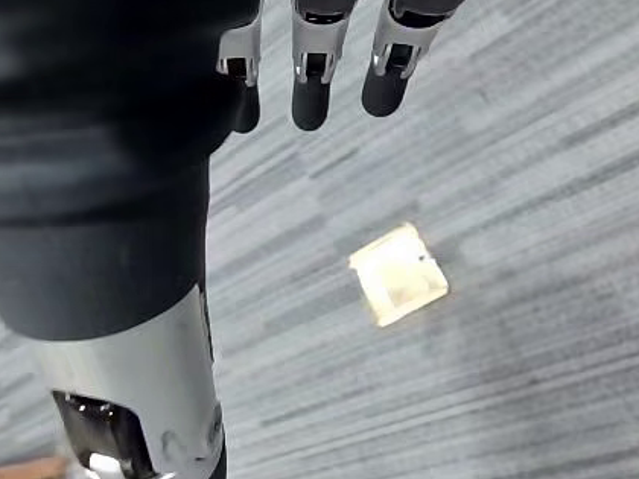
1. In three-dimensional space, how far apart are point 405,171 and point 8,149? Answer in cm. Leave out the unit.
66.5
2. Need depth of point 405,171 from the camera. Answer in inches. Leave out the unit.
26.9
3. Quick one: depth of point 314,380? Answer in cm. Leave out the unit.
70.0
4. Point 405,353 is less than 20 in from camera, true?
no
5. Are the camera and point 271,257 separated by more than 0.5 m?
yes
